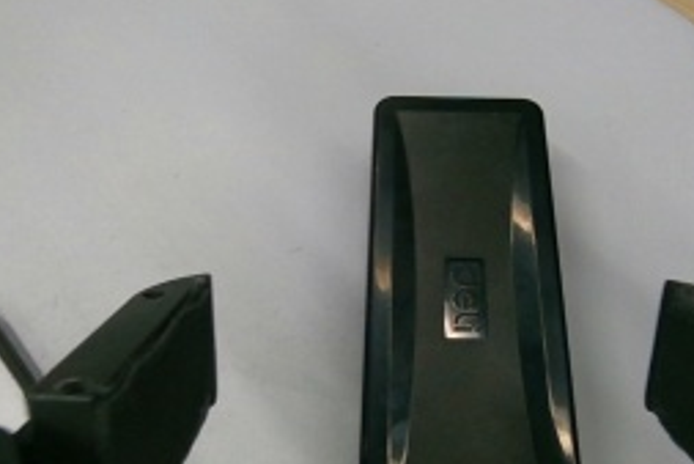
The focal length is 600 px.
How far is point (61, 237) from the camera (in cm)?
18.7
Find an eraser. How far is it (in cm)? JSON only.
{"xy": [473, 336], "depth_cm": 14.2}
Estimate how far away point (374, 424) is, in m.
0.14
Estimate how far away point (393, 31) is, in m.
0.22
